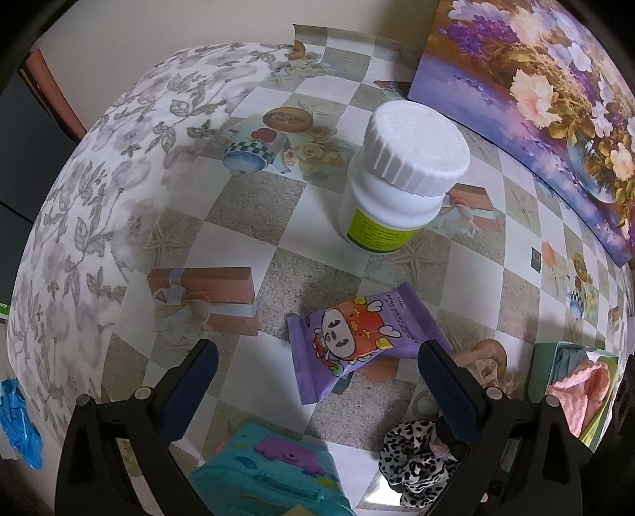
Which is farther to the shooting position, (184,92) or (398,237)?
(184,92)

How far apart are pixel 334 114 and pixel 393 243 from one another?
16.8cm

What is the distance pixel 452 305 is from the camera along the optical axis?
0.173 meters

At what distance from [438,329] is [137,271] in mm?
238

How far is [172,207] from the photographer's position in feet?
0.608

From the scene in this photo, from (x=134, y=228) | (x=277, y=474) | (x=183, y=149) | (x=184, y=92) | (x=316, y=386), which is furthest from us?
(x=184, y=92)

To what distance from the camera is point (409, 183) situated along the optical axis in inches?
3.65

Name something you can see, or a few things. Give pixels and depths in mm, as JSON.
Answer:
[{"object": "purple cartoon-printed snack packet", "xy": [349, 341], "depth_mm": 128}, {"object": "green label", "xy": [377, 233], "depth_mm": 137}]

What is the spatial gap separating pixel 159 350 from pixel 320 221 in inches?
6.47

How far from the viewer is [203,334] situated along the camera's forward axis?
16.1 cm

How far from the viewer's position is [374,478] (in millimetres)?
137

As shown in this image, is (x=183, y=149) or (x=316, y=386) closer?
(x=316, y=386)

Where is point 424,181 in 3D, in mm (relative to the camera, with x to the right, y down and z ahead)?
(44, -37, 88)

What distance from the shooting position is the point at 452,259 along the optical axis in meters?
0.182

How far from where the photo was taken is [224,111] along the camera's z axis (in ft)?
0.715

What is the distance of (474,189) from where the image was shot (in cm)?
20.2

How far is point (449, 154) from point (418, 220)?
42mm

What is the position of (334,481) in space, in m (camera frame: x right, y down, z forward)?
(0.010, 0.114, 0.096)
